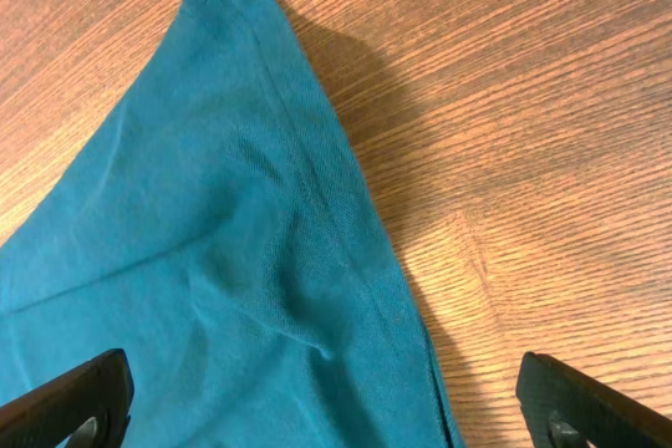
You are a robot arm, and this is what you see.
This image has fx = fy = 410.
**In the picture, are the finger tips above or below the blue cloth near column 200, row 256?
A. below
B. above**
A.

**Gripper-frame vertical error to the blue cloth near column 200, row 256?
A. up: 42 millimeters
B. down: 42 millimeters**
B.

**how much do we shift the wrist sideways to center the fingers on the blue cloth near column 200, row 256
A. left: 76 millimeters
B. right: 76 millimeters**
A.

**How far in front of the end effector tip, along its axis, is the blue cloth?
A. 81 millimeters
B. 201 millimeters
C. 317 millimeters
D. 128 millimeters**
D.

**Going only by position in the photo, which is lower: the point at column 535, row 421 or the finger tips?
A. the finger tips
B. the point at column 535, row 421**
B.

